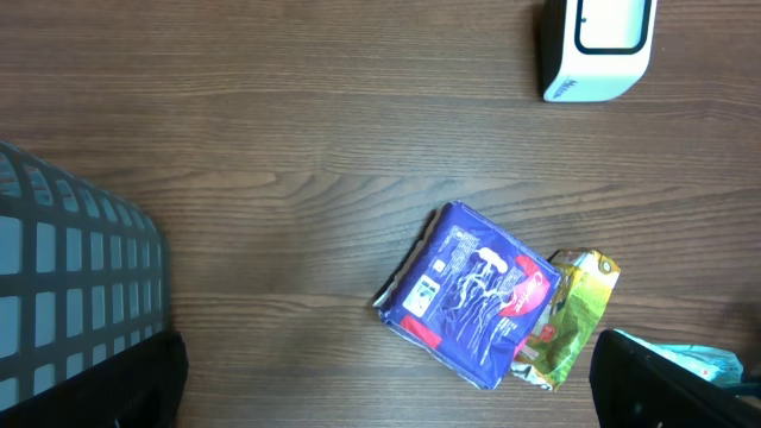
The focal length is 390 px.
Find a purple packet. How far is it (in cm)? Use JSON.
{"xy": [460, 303], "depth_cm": 33.7}
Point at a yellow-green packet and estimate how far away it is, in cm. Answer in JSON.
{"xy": [545, 358], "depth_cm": 34.3}
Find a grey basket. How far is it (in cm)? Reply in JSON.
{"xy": [83, 244], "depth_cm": 23.1}
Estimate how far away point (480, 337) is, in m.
0.34
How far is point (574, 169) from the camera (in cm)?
42.3
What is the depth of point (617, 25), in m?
0.36
